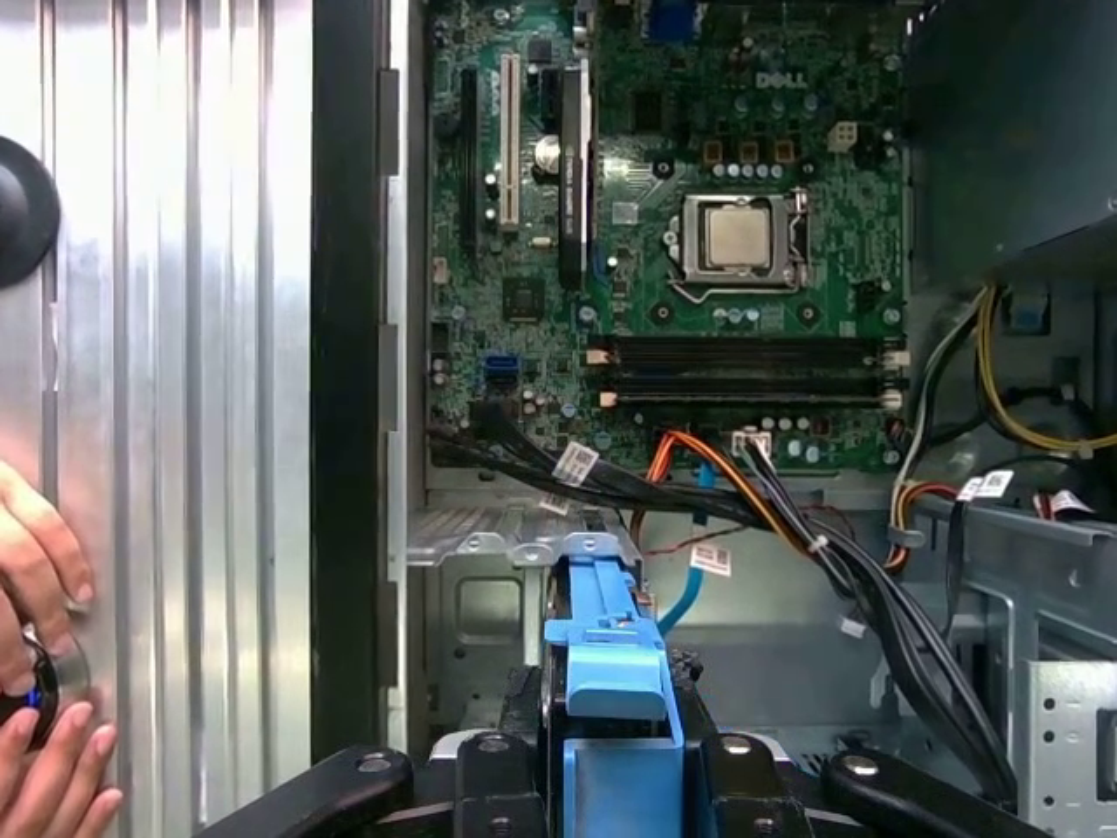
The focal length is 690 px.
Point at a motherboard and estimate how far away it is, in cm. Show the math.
Location: (669, 175)
Endpoints: (431, 234), (902, 237)
Size in pixels = √((902 - 431)² + (237 - 234)²) = 471 px
Real size ≈ 24.3 cm
Depth = focal length · real size / size in pixels = 690 · 24.3 / 471 = 35.6 cm
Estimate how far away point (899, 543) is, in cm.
33.2
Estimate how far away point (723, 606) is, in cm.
37.4
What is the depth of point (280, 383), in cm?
37.4
